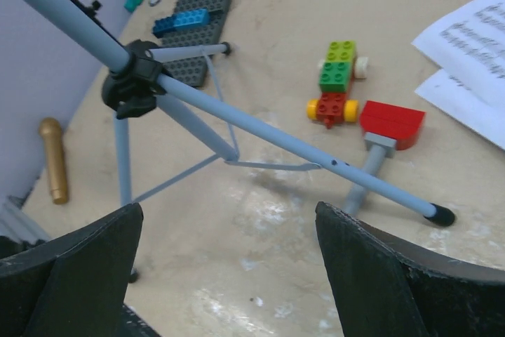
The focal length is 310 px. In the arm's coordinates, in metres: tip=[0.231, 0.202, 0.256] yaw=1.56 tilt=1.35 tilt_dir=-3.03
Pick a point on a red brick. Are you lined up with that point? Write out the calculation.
Red brick: pixel (392, 123)
Going straight down, the gripper lands at: (328, 289)
Offset right in the picture ≈ 0.104 m
Offset up in the picture ≈ 0.159 m
Picture right, in the arm's axes = (cos(yaw), sin(yaw)) = (cos(1.56), sin(1.56)) = (0.011, 1.000)
Picture up, in the arm's axes = (-sin(yaw), cos(yaw)) = (-1.000, 0.011)
Move = offset right × picture right + offset up × picture up = 0.104 × (0.011, 1.000) + 0.159 × (-1.000, 0.011) = (-0.158, 0.106) m
Goal = tip + move = (0.231, 0.202) + (-0.158, 0.106) = (0.073, 0.308) m
Length of the move = √((-0.158)² + 0.106²) = 0.190 m
Lined up (within 0.02 m)? 0.190 ≥ 0.02, so no
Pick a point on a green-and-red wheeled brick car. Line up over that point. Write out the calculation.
Green-and-red wheeled brick car: pixel (337, 78)
Going straight down, the gripper lands at: (328, 289)
Offset right in the picture ≈ 0.061 m
Offset up in the picture ≈ 0.227 m
Picture right, in the arm's axes = (cos(yaw), sin(yaw)) = (cos(1.56), sin(1.56)) = (0.011, 1.000)
Picture up, in the arm's axes = (-sin(yaw), cos(yaw)) = (-1.000, 0.011)
Move = offset right × picture right + offset up × picture up = 0.061 × (0.011, 1.000) + 0.227 × (-1.000, 0.011) = (-0.226, 0.063) m
Goal = tip + move = (0.231, 0.202) + (-0.226, 0.063) = (0.005, 0.265) m
Length of the move = √((-0.226)² + 0.063²) = 0.235 m
Lined up already (within 0.02 m)? 0.235 ≥ 0.02, so no
